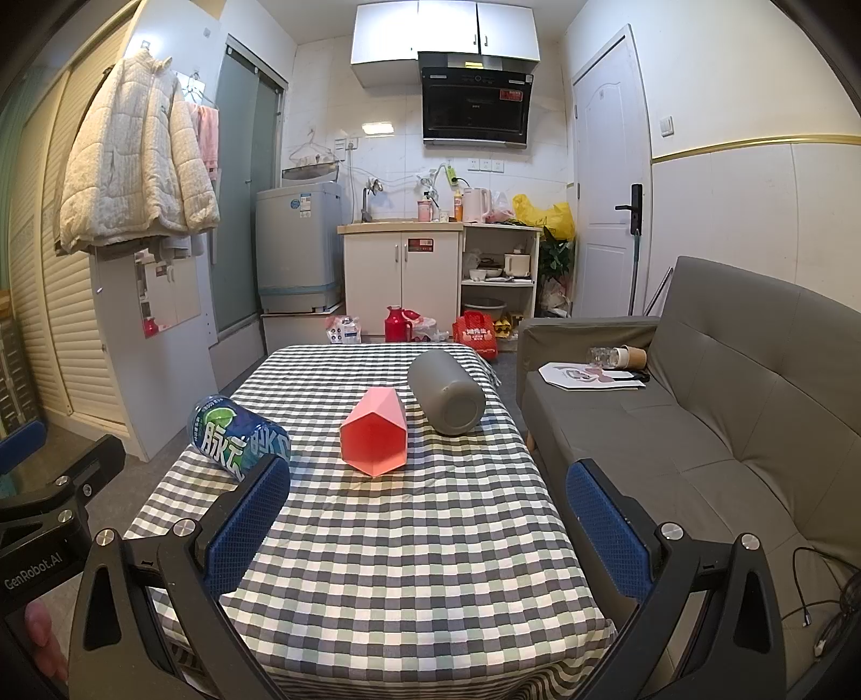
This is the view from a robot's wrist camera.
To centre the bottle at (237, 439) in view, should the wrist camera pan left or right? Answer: Left
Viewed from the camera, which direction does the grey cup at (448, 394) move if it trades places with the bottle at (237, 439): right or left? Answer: Left
